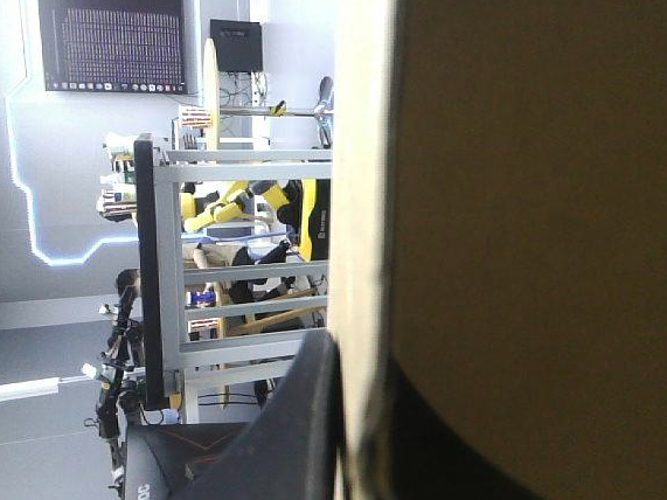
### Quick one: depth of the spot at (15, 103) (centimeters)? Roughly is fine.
584

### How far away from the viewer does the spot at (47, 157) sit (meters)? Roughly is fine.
6.02

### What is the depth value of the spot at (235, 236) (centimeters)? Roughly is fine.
554

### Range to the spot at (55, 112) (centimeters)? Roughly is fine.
595

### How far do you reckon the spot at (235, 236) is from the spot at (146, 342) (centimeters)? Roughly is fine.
362

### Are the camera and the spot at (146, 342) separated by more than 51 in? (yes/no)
yes

